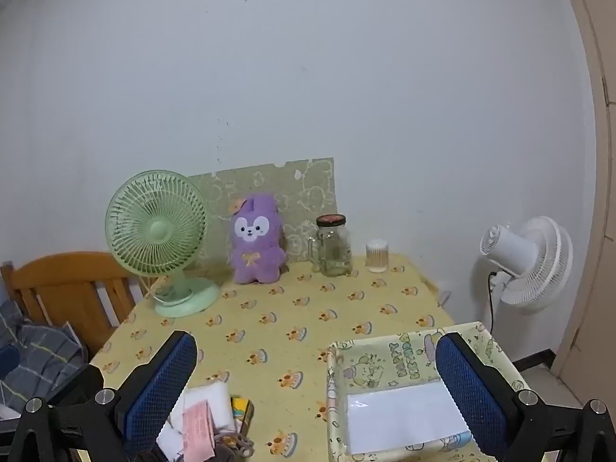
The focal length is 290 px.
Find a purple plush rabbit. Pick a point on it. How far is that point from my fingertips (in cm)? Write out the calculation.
Where the fingertips would meet: pixel (317, 331), depth ≈ 12.9 cm
Purple plush rabbit: pixel (258, 257), depth ≈ 68.8 cm
Forward = object depth − fingertip depth = 68.8 − 12.9 = 55.9 cm
Right of the fingertips ≈ -13.6 cm
Down from the fingertips ≈ -2.3 cm
Straight-line distance = √(forward² + right² + down²) = √(55.9² + (-13.6)² + (-2.3)²) = 57.6 cm
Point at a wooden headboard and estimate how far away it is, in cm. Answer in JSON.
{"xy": [77, 276], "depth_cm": 76.8}
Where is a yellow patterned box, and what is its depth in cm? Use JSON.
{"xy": [389, 361], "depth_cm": 32.1}
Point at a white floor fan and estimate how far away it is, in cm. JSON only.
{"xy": [534, 257], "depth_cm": 61.8}
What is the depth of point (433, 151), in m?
0.722
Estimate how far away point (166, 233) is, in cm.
49.3
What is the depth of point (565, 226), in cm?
80.1
